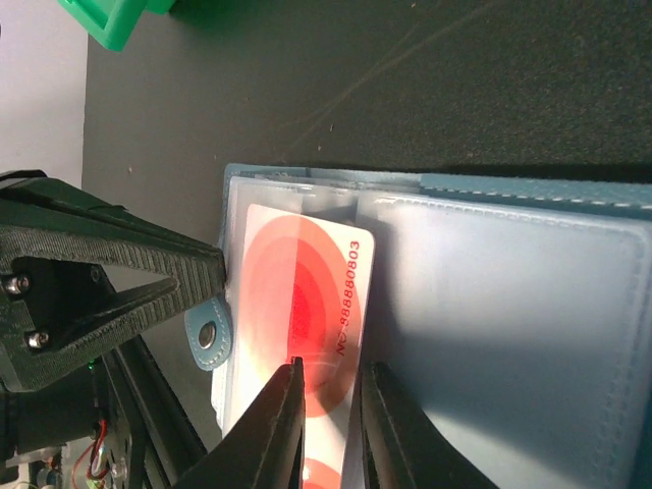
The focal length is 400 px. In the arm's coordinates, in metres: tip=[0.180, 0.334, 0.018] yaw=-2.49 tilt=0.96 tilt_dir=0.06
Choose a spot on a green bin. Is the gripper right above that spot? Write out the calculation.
Green bin: at (109, 20)
Going straight down, the gripper lands at: (333, 384)
Error right in the picture ≈ -0.144 m
Error up in the picture ≈ 0.149 m
Picture right, in the arm's axes = (cos(yaw), sin(yaw)) = (cos(-2.49), sin(-2.49)) = (-0.795, -0.606)
Picture up, in the arm's axes = (-sin(yaw), cos(yaw)) = (0.606, -0.795)
Move = error right × picture right + error up × picture up = -0.144 × (-0.795, -0.606) + 0.149 × (0.606, -0.795) = (0.205, -0.031) m
Goal = tip + move = (0.180, 0.334) + (0.205, -0.031) = (0.385, 0.303) m
Length of the move = √(0.205² + (-0.031)²) = 0.207 m
Lined up (within 0.02 m)? 0.207 ≥ 0.02, so no
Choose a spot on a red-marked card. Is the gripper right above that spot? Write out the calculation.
Red-marked card: at (307, 267)
Going straight down, the gripper lands at: (333, 384)
Error right in the picture ≈ -0.009 m
Error up in the picture ≈ 0.028 m
Picture right, in the arm's axes = (cos(yaw), sin(yaw)) = (cos(-2.49), sin(-2.49)) = (-0.795, -0.606)
Picture up, in the arm's axes = (-sin(yaw), cos(yaw)) = (0.606, -0.795)
Move = error right × picture right + error up × picture up = -0.009 × (-0.795, -0.606) + 0.028 × (0.606, -0.795) = (0.024, -0.017) m
Goal = tip + move = (0.180, 0.334) + (0.024, -0.017) = (0.204, 0.317) m
Length of the move = √(0.024² + (-0.017)²) = 0.029 m
Lined up (within 0.02 m)? 0.029 ≥ 0.02, so no
